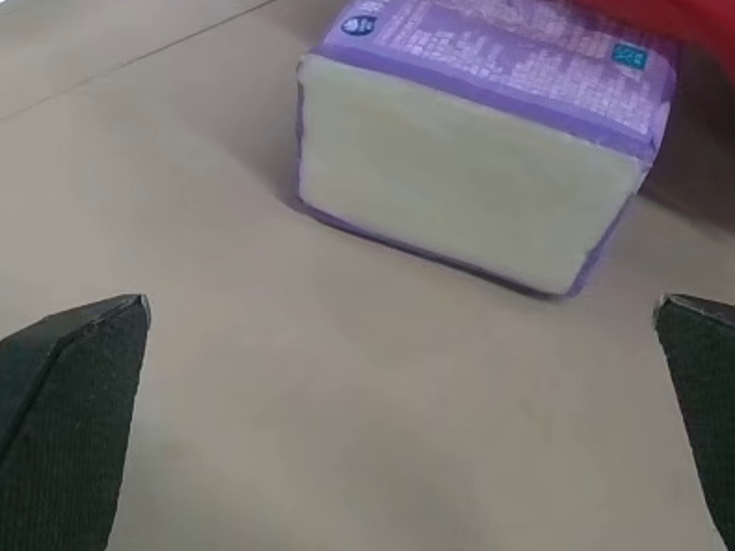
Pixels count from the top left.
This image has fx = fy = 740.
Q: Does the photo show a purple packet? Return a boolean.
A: True
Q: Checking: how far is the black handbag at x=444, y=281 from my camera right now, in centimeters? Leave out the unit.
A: Can't see any black handbag.
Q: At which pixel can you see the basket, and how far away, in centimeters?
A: Can't see any basket.
